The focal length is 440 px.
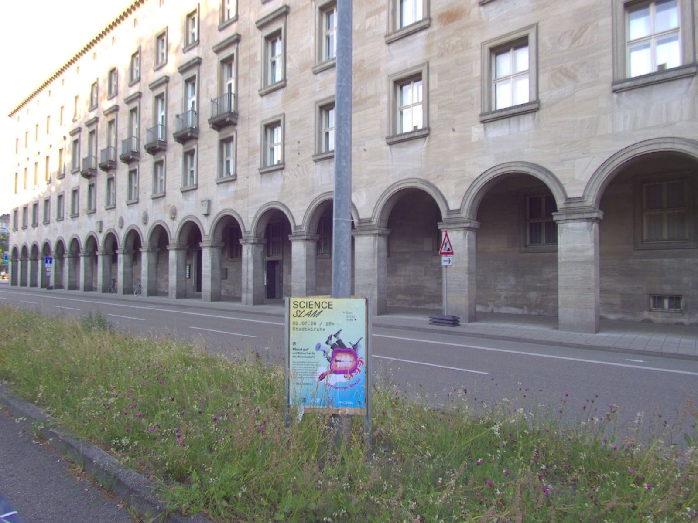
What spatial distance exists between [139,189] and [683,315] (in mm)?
29512

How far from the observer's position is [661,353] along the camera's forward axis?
10.1 m

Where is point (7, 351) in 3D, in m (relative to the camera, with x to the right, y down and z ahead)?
(-4.93, 1.28, 5.96)

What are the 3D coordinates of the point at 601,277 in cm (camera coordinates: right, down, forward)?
(717, 45, 1295)

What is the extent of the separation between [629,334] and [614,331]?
0.47 metres

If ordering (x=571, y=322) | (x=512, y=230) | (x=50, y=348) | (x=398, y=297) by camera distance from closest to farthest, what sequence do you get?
(x=50, y=348)
(x=571, y=322)
(x=512, y=230)
(x=398, y=297)

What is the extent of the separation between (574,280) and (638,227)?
3989mm

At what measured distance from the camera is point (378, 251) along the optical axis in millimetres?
16905

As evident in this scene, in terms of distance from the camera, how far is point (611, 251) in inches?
603

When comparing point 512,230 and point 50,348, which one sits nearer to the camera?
point 50,348

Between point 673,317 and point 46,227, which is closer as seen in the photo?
point 673,317

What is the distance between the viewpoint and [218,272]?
24.0 meters

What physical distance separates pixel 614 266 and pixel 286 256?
15790 millimetres

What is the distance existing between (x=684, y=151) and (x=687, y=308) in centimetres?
511

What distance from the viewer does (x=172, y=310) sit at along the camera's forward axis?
2072 cm

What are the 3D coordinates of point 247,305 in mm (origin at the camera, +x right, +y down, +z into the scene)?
(-5117, 2140, 21507)

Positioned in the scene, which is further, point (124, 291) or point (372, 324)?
point (124, 291)

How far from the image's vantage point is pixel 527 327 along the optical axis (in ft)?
44.5

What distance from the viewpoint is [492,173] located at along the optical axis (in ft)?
46.7

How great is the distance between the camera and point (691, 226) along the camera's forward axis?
14.1m

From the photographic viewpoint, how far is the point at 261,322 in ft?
50.5

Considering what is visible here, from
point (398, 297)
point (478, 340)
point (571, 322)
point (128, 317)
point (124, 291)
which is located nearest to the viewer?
point (478, 340)

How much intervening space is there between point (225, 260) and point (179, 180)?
5804mm
